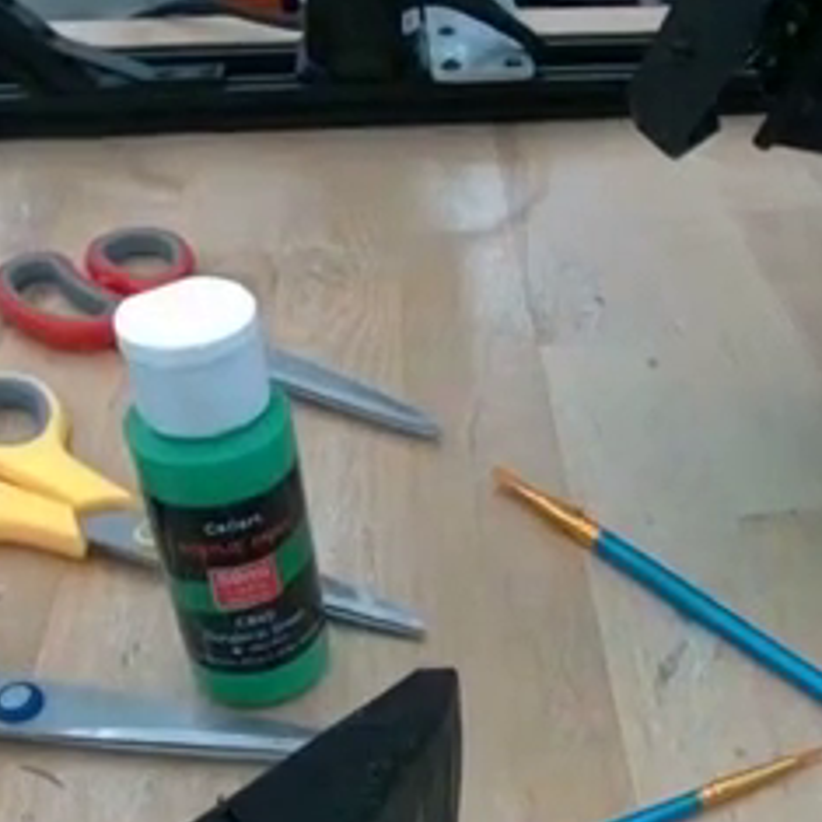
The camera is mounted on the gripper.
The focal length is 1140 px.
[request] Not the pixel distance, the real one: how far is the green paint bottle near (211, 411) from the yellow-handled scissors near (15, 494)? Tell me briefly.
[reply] Roughly 12.9 cm in a straight line.
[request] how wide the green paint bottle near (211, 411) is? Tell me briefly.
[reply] That'd be about 3.2 cm.
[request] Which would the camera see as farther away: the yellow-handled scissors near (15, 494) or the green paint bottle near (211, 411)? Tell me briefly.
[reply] Farther: the yellow-handled scissors
